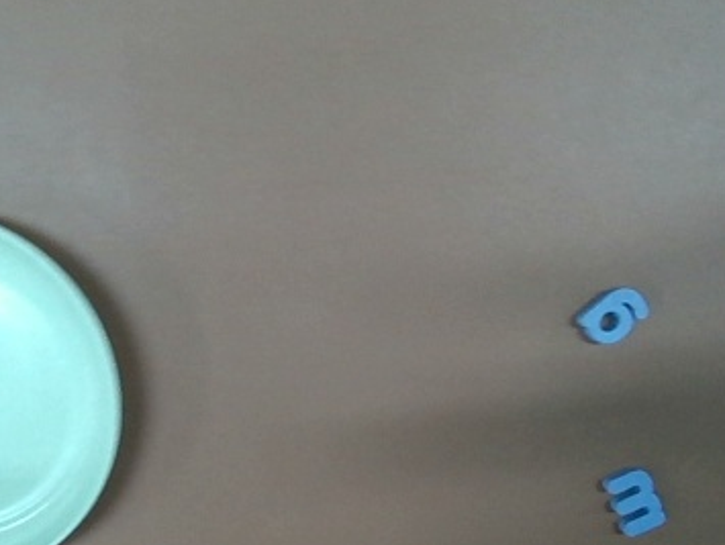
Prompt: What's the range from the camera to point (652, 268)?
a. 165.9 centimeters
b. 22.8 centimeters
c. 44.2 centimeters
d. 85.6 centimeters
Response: c

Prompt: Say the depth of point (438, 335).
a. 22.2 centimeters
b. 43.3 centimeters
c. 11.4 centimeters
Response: b

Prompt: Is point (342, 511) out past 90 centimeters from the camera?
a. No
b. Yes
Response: a

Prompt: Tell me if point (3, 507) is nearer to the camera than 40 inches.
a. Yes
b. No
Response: a

